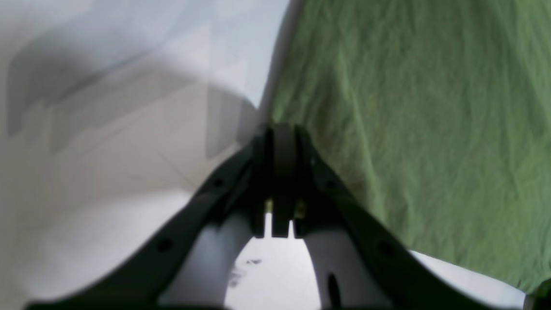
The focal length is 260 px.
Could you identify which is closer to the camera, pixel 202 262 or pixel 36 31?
pixel 202 262

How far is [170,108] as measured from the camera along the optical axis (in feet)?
0.381

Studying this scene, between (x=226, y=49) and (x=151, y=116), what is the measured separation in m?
0.045

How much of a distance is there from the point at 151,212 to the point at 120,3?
87 mm

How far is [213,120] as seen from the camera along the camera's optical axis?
12.4 centimetres

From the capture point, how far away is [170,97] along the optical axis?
11.6 centimetres

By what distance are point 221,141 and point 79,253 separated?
7.6 cm

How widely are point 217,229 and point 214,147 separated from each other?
0.057 meters

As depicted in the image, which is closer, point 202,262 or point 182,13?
point 202,262

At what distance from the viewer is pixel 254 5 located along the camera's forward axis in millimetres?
127

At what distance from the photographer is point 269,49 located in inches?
5.18

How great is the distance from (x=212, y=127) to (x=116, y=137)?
0.130 feet

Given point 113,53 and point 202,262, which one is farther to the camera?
point 113,53

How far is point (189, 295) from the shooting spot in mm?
61

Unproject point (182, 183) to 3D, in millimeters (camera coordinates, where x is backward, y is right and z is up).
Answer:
(-121, -43, -13)

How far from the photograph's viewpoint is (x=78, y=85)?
0.340 feet

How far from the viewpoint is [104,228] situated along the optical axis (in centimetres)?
11.1

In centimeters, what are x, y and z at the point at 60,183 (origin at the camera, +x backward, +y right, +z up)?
(-10.4, -8.6, -1.1)

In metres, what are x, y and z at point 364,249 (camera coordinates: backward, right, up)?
(-0.061, 0.021, -0.022)

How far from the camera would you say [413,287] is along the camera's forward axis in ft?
0.172

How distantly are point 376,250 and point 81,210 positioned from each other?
0.372 ft
